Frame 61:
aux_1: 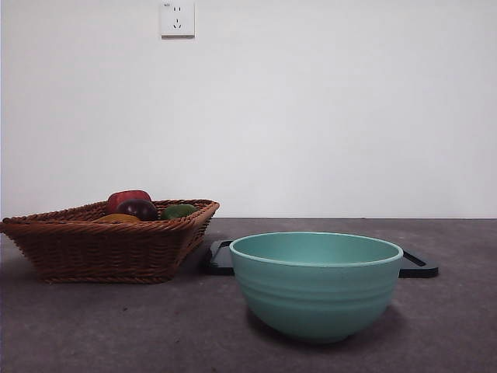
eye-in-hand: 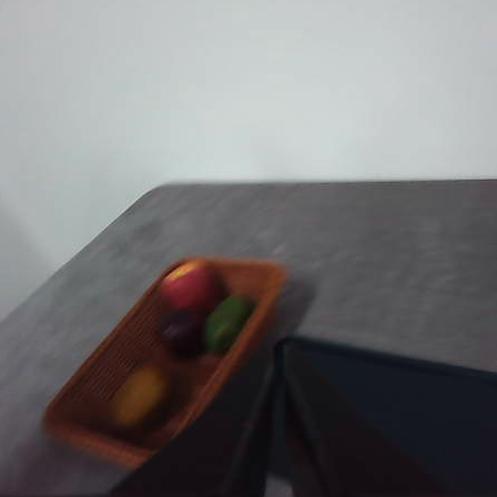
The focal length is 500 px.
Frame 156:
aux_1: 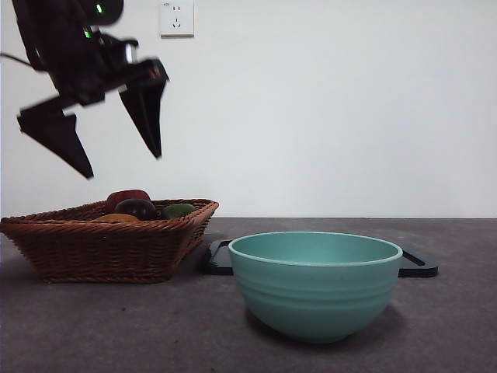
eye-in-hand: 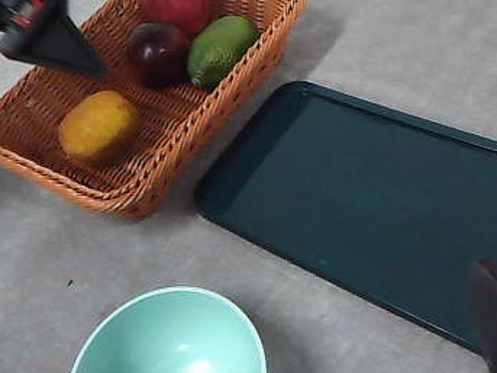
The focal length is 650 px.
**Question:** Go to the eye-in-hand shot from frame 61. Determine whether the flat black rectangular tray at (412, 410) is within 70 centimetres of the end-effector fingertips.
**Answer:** Yes

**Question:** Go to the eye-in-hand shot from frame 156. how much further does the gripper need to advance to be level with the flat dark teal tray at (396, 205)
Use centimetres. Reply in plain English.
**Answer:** Roughly 32.9 centimetres ahead of the tips.

